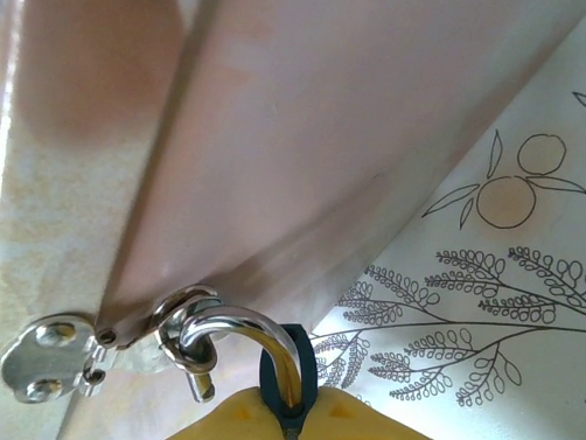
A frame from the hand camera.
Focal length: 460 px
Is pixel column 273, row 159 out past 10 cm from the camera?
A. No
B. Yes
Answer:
A
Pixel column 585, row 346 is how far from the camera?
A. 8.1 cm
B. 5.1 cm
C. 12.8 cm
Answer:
A
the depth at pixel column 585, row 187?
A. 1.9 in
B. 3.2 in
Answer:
B
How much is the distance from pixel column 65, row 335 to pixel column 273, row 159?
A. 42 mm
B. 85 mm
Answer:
A
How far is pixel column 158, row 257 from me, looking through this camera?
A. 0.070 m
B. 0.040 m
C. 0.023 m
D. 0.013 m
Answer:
A
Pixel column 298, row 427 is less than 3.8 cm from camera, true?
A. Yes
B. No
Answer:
B
